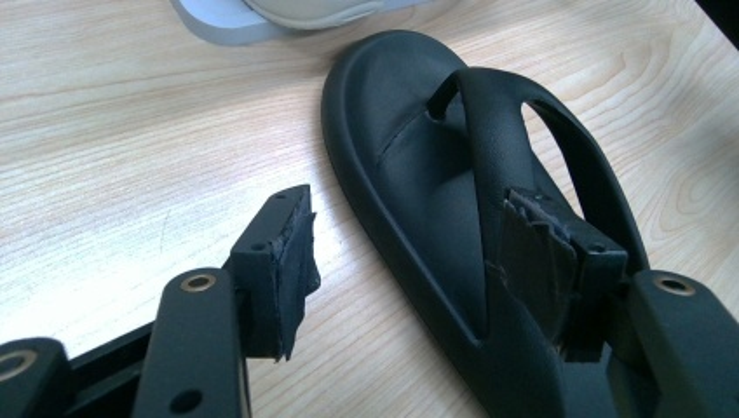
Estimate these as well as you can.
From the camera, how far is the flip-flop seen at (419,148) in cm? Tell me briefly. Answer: 20.2 cm from the camera.
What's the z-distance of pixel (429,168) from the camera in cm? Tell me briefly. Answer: Depth: 20.0 cm.
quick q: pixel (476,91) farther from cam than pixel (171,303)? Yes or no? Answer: Yes.
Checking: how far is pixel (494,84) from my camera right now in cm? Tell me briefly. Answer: Close to 17.6 cm.
